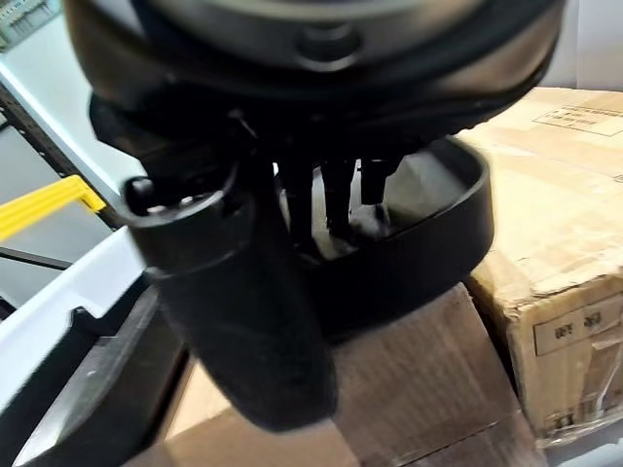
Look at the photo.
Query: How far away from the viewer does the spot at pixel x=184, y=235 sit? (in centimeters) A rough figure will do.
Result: 6 centimeters
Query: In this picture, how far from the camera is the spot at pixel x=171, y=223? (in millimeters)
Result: 61 millimeters
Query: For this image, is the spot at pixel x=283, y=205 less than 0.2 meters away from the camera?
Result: yes
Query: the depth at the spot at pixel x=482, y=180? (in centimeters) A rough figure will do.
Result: 10 centimeters
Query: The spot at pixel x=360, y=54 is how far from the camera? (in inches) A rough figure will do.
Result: 2 inches
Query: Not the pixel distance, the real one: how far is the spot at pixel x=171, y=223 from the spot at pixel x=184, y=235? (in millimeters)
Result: 4 millimeters
